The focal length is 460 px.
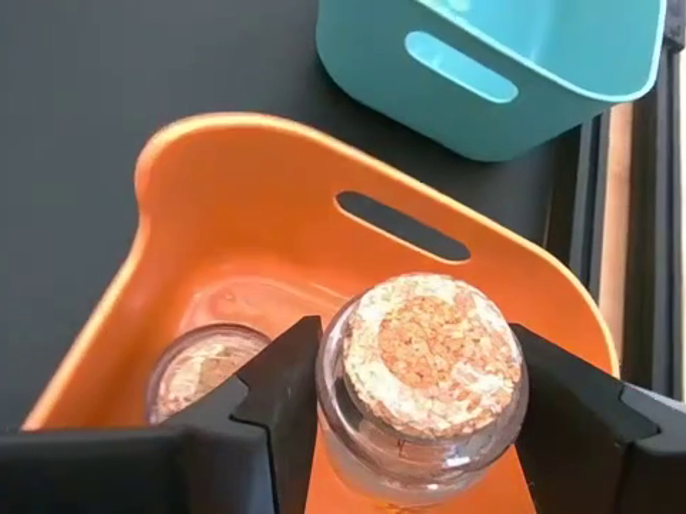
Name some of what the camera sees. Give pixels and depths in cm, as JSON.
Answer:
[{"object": "orange bin", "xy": [203, 214], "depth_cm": 15.2}]

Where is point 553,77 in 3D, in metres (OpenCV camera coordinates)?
(0.078, -0.066, 0.164)

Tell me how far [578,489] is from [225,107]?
20.0cm

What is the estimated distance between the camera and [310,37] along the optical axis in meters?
0.239

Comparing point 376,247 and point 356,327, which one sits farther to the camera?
point 376,247

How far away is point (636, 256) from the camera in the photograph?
0.235 meters

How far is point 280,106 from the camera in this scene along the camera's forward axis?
0.222 m

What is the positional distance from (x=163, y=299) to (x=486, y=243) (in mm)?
111

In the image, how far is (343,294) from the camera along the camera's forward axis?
0.191 meters

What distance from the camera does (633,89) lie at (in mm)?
180

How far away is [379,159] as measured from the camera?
0.744 ft

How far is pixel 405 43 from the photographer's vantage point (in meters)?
0.174

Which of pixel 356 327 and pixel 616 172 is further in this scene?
pixel 616 172

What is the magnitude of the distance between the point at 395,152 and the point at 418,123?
1.8 cm

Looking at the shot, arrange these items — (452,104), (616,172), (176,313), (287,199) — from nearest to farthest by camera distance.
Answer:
(287,199)
(176,313)
(452,104)
(616,172)

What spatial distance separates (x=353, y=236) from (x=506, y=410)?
9.4 centimetres

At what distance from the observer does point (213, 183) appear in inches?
5.53

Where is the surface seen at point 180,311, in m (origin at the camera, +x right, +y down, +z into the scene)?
(-0.060, 0.020, 0.176)
